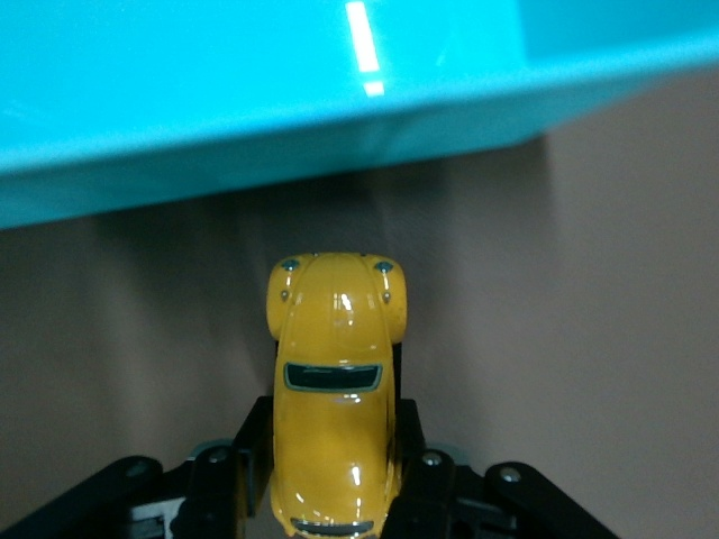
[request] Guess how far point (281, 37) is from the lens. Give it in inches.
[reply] Looks like 6.7 in.
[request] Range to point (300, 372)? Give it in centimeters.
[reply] Its depth is about 13.6 cm.
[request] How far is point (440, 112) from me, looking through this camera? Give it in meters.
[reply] Maybe 0.089 m.
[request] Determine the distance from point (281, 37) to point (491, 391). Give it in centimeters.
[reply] My estimate is 16.5 cm.
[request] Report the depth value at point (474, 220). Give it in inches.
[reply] Depth: 6.9 in.
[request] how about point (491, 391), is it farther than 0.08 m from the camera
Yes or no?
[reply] Yes
